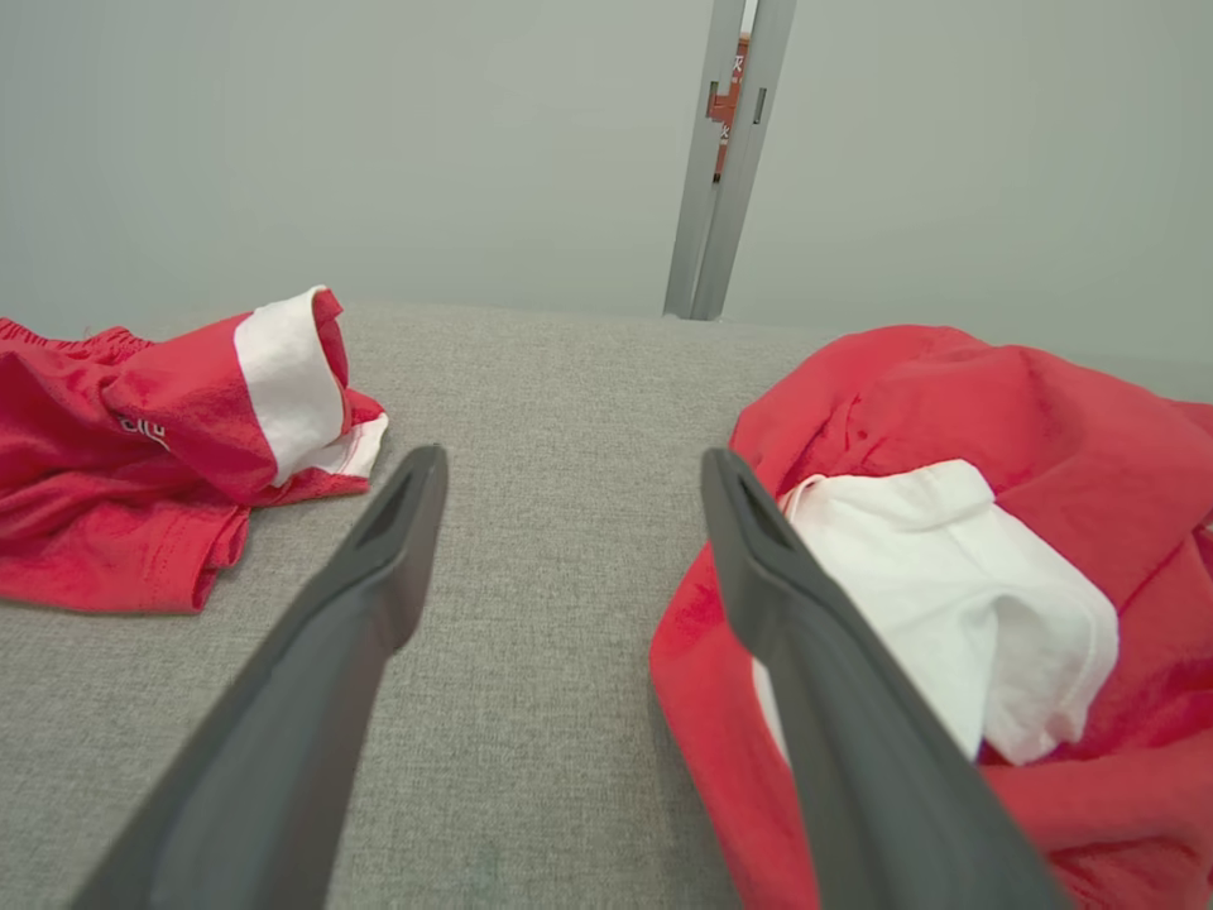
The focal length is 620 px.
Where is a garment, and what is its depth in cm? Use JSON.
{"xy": [989, 617], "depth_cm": 14.4}
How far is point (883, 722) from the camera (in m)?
0.06
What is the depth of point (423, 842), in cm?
16.4
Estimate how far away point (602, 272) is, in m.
0.74
